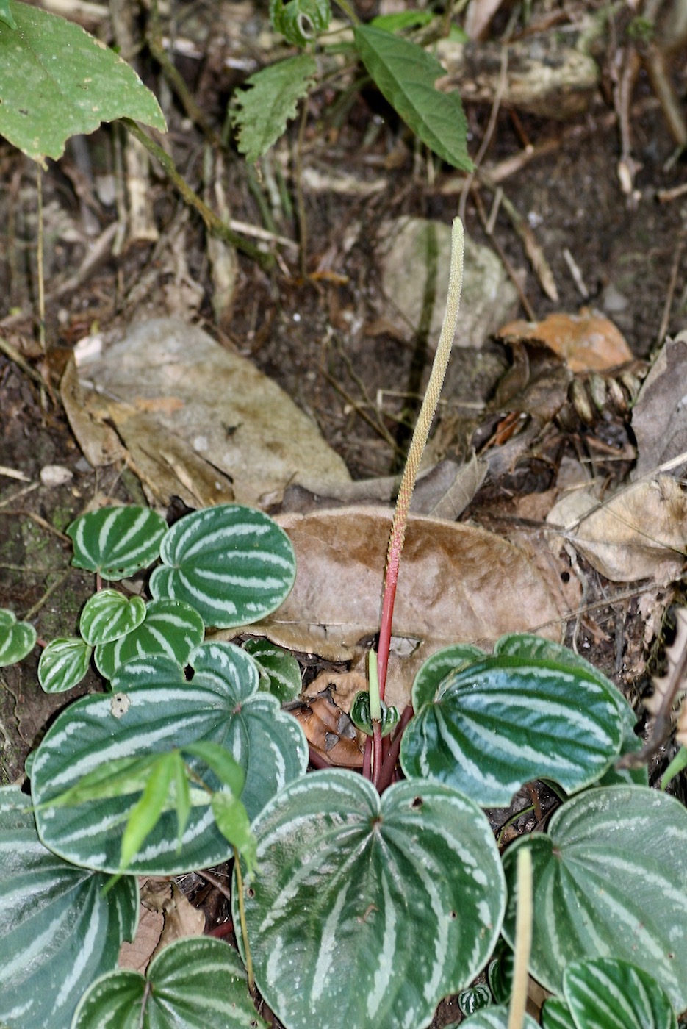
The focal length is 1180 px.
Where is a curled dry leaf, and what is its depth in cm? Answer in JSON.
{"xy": [426, 594], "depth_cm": 37.9}
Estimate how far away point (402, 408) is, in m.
0.499
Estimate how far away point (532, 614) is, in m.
0.374
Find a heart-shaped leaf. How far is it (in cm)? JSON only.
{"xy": [159, 732], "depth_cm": 32.2}
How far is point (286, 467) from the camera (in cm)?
44.7
